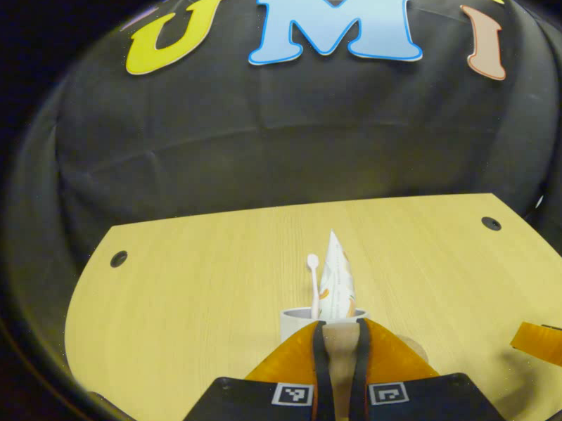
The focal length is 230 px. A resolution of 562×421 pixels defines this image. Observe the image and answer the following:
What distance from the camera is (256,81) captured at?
0.472 metres

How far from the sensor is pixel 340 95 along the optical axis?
0.463 meters

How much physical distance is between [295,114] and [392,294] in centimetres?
48.0

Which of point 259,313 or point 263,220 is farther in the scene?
point 263,220

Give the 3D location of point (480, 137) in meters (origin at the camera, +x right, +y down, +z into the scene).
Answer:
(0.545, -0.265, 0.425)

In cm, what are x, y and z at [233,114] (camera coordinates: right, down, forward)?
(-13.1, -27.1, 51.6)

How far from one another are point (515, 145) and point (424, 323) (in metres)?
0.724

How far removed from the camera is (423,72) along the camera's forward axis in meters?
0.375

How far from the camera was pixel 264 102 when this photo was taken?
49.5 cm

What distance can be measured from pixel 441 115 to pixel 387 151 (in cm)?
19.6

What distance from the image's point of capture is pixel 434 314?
228 millimetres

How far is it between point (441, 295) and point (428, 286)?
2.8 cm

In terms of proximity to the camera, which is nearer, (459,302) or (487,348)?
(487,348)

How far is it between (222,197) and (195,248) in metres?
0.208

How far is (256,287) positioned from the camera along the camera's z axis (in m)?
0.338

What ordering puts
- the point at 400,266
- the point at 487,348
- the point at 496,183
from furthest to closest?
1. the point at 496,183
2. the point at 400,266
3. the point at 487,348

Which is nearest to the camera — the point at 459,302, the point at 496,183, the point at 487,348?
the point at 487,348

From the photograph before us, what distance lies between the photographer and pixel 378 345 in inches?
3.44

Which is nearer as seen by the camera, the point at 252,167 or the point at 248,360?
the point at 248,360

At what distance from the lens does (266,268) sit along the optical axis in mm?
374

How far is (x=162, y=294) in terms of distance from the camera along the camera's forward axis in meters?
0.346

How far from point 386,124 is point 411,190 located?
0.719 ft

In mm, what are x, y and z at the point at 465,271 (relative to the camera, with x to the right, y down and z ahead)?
(313, 118, 277)
